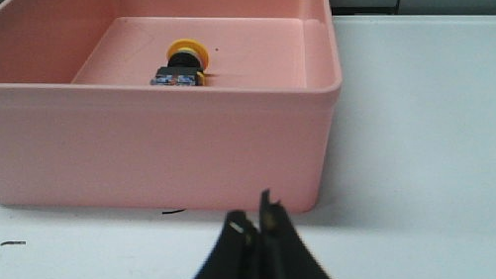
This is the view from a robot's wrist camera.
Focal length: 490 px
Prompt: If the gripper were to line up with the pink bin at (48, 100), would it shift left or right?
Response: Left, I think.

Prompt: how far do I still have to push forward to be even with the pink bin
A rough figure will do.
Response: 16 cm.

